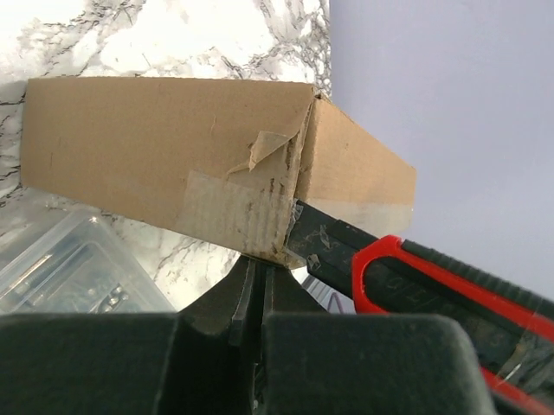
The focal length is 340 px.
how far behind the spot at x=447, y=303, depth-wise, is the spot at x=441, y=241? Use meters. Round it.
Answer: 0.55 metres.
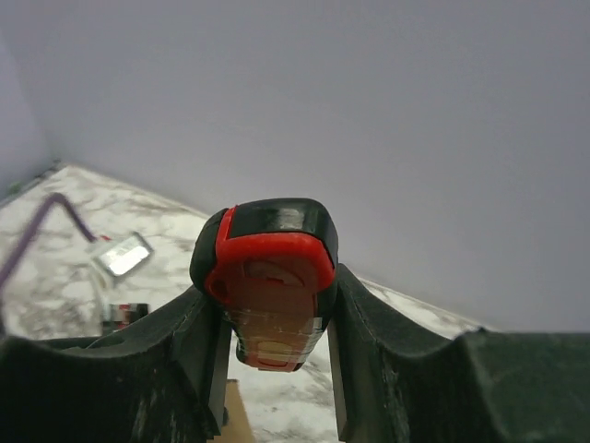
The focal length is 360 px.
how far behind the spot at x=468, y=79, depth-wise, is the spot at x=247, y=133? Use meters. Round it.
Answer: 0.18 metres.
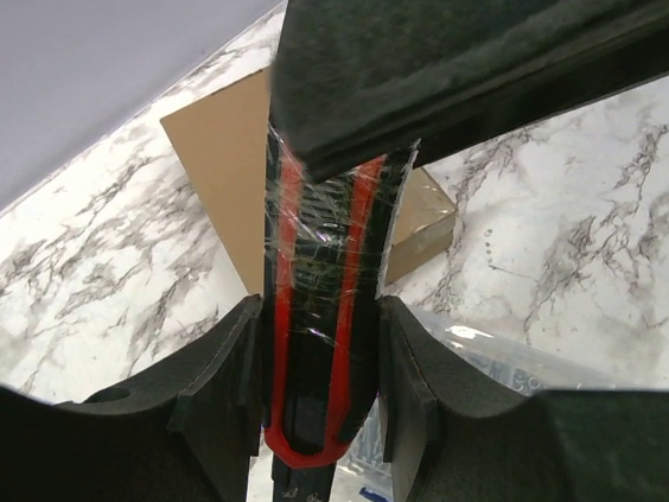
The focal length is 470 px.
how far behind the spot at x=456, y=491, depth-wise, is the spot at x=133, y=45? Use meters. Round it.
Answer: 0.49 metres.
